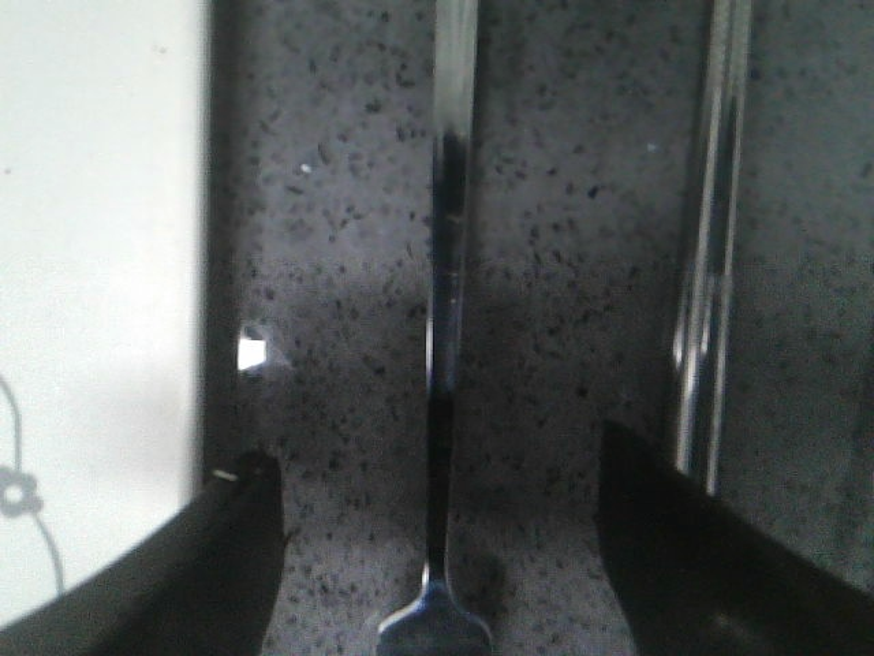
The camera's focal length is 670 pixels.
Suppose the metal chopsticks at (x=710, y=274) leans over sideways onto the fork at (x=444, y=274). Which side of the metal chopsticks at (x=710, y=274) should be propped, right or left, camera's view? left
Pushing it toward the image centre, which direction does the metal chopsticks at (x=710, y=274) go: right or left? left
